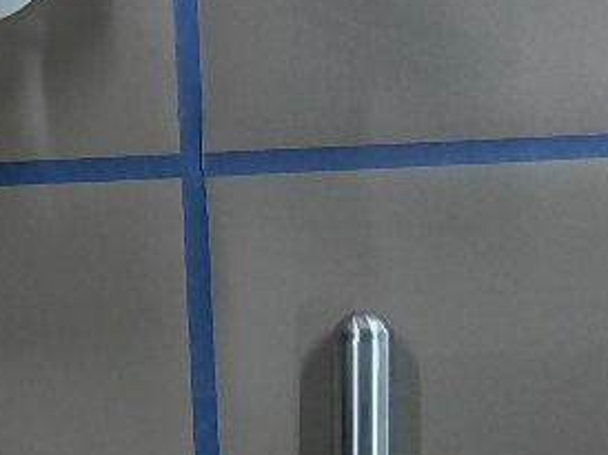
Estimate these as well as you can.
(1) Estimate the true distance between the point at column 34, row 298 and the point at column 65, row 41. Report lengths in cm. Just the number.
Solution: 10.5
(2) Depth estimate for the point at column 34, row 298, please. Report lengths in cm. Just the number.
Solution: 40.3
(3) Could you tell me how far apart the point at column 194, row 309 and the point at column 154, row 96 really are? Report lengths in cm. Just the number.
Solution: 8.8
